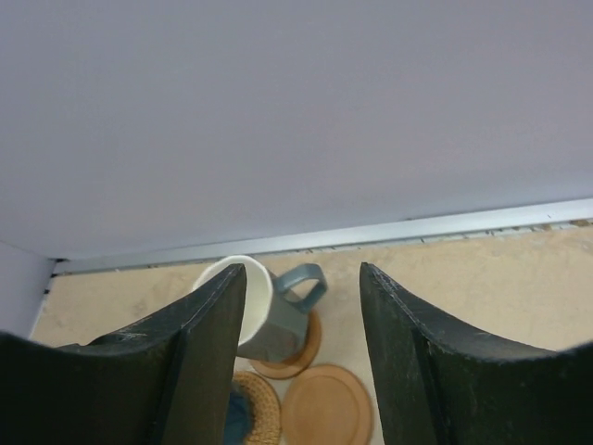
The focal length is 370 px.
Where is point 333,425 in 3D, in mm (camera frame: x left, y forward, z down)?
(-27, 333, 181)

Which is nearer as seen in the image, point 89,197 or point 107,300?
point 89,197

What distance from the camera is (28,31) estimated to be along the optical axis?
9.49 inches

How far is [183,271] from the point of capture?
0.50m

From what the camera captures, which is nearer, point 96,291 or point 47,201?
point 47,201

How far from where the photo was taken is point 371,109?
280 mm

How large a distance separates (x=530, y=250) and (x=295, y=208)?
24.1 centimetres

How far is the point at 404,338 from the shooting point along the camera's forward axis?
81mm

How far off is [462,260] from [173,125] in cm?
29.8

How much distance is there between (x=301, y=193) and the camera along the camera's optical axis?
0.39 metres

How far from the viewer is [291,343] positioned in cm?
33.7

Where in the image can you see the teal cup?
(269, 324)

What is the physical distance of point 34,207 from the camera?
1.574ft

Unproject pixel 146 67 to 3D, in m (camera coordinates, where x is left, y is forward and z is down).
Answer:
(0.113, 0.260, -0.116)

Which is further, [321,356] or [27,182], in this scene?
[27,182]

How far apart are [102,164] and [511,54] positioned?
37.5 cm

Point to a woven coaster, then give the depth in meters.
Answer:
(257, 408), 0.368 meters

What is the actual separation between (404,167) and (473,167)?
0.06 metres

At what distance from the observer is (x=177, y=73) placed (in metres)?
0.26
